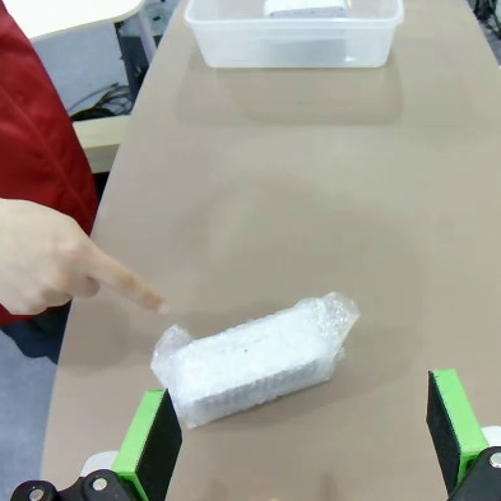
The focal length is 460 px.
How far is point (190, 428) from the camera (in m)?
0.426
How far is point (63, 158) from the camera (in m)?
0.587
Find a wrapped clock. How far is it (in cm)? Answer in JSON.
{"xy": [255, 361], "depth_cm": 37.9}
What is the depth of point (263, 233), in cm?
53.9
